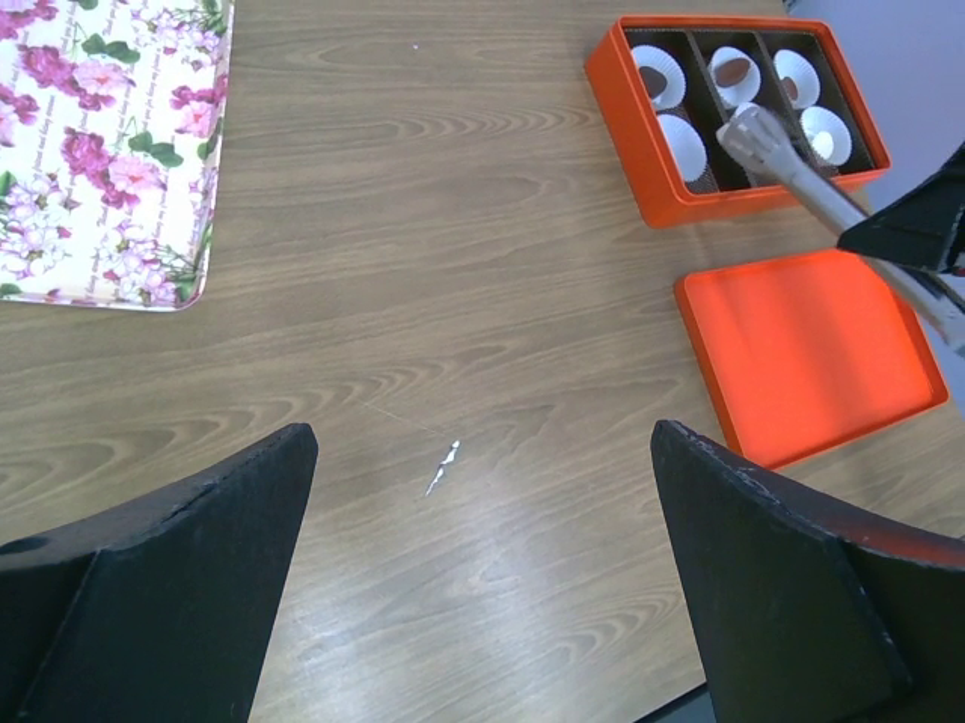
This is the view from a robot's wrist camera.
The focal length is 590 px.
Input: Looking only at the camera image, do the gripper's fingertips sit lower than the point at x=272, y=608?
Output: No
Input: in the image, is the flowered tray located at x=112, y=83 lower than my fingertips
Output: No
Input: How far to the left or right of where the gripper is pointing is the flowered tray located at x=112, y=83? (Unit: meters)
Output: Left by 0.271 m
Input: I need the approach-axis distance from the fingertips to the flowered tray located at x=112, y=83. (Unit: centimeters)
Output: About 34.9 cm
